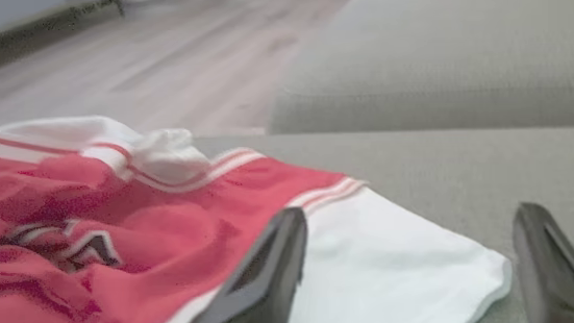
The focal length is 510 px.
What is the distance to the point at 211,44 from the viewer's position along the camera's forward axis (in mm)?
2304

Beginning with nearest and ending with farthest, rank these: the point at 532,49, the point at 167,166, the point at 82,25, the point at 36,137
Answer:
1. the point at 167,166
2. the point at 36,137
3. the point at 532,49
4. the point at 82,25

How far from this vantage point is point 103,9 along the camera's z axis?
3.49 metres

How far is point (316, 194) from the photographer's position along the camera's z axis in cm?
30.0

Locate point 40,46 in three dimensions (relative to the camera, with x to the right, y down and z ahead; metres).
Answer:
(-1.159, -0.549, 2.779)

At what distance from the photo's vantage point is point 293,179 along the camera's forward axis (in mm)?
328

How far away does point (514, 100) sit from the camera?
546mm

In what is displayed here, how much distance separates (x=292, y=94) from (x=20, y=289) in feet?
1.49

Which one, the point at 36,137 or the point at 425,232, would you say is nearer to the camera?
the point at 425,232

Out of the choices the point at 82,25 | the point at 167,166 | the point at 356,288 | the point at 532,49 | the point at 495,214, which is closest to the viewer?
the point at 356,288

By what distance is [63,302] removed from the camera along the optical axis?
0.24 metres

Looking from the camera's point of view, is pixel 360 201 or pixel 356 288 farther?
pixel 360 201

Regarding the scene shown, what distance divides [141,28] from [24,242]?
2721 millimetres

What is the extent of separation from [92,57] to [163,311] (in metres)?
2.40

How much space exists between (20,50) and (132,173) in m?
2.75

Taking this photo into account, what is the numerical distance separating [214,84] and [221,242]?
1.60m

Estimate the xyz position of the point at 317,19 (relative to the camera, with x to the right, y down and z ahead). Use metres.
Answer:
(0.146, -0.666, 2.457)

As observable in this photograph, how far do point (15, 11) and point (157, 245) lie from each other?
262.1 centimetres

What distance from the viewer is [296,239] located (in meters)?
0.10

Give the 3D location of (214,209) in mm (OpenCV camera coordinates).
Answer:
(-42, 29, 319)

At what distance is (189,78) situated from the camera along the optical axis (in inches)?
76.14

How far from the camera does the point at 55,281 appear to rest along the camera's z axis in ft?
0.79

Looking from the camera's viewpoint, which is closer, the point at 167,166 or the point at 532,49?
the point at 167,166
